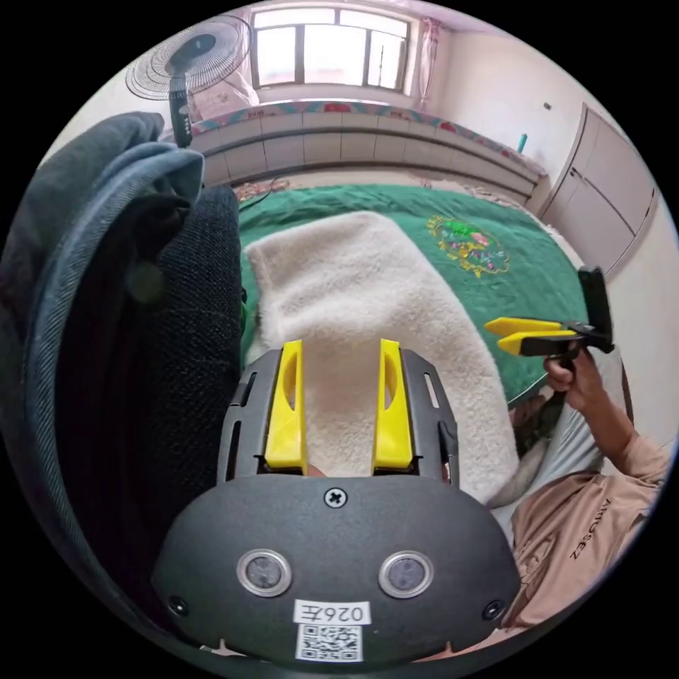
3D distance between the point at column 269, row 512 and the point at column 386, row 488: 1.3 inches
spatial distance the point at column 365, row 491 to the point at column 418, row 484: 0.6 inches
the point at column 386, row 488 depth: 1.9 inches
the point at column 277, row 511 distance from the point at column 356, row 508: 0.9 inches
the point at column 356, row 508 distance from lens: 1.7 inches
